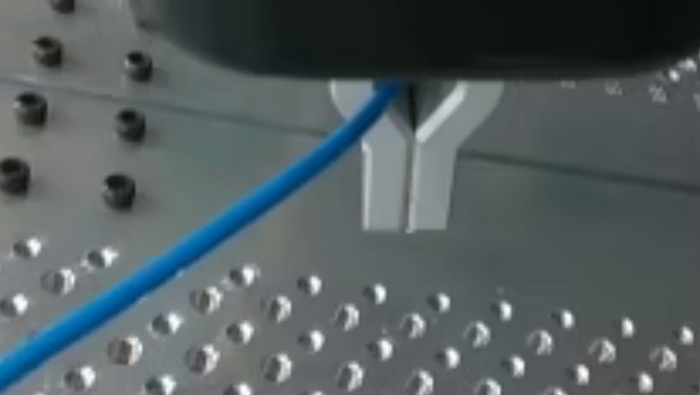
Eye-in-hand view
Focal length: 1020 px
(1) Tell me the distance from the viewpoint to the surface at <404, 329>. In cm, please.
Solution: 30.0 centimeters, roughly.
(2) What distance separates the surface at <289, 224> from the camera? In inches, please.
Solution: The surface at <289, 224> sits about 12.4 inches away.
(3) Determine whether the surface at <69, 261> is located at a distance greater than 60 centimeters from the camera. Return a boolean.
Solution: false
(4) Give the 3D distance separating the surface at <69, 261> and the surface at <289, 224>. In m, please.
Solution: They're about 0.067 meters apart.
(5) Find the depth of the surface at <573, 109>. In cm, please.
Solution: 39.5 centimeters.
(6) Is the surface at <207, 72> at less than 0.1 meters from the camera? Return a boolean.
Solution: false
